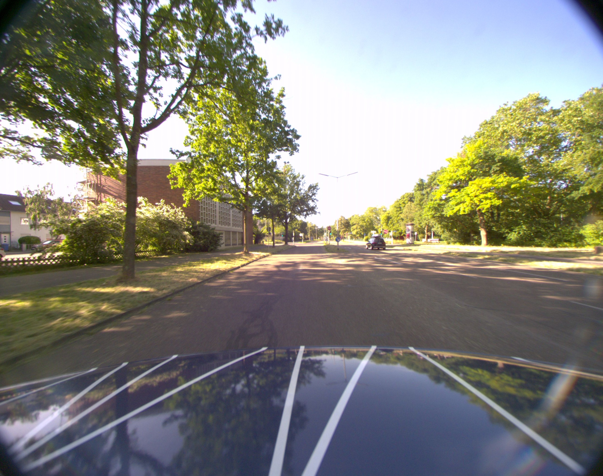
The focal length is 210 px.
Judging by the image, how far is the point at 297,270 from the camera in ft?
36.2

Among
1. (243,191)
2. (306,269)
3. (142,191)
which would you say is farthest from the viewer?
(142,191)

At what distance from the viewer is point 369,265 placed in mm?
12198

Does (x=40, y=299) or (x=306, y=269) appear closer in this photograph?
(x=40, y=299)

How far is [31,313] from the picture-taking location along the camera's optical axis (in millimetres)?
4682

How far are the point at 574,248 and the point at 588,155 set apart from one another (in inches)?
338

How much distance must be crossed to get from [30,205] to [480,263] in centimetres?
5676

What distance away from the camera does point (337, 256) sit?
1844cm

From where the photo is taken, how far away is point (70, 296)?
5.87 m

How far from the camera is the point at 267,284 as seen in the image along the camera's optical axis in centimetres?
799

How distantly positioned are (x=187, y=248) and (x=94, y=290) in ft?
52.0

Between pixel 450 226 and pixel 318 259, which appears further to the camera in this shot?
pixel 450 226

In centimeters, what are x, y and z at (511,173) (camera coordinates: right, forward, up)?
(2177, 2204, 696)

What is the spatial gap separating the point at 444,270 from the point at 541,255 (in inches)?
479

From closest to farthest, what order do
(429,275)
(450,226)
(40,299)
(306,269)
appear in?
(40,299) < (429,275) < (306,269) < (450,226)

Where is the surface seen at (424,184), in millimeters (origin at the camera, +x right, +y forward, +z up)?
(18701, 32399, 8568)

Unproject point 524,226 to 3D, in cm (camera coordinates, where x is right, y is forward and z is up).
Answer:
(2776, 2654, 168)

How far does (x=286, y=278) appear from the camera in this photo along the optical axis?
29.2ft

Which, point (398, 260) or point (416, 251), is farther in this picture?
point (416, 251)

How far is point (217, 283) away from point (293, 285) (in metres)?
3.15

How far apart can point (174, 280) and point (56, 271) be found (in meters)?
8.28

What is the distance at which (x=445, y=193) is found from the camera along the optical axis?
2593cm

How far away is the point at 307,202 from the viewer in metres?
40.5
